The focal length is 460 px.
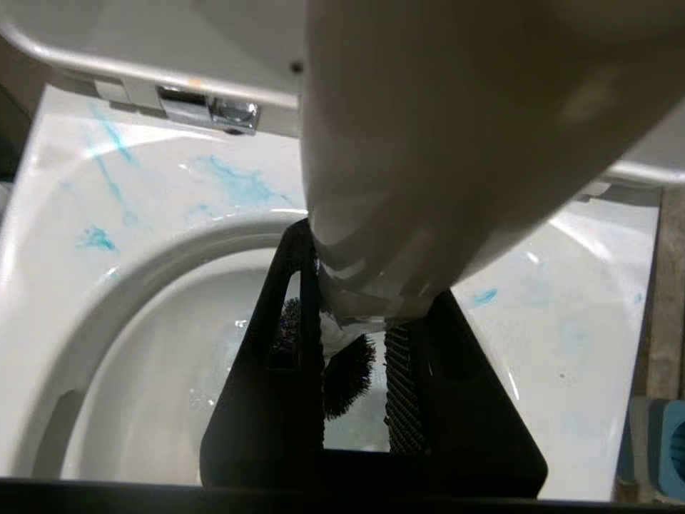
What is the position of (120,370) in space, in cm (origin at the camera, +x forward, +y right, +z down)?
(31.6, -15.8, 8.1)

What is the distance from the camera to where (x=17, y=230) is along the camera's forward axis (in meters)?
0.262

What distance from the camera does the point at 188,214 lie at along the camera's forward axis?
0.274m

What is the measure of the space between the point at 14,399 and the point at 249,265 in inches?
6.35

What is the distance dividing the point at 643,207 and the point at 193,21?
11.01 inches

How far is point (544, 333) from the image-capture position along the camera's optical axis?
10.94 inches

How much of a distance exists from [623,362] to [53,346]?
327mm

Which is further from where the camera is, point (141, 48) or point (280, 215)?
point (280, 215)

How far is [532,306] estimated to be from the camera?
0.922ft

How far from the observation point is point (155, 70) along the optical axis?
0.246 meters

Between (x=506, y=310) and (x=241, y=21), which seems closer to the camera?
(x=241, y=21)

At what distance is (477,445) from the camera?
0.072 m

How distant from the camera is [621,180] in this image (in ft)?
0.880

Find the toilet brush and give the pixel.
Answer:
[409, 143]

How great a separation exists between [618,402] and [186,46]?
303 millimetres

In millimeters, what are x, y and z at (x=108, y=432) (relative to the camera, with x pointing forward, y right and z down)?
(317, -168, 127)

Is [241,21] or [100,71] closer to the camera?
[241,21]

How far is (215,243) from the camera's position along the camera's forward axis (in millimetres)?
290
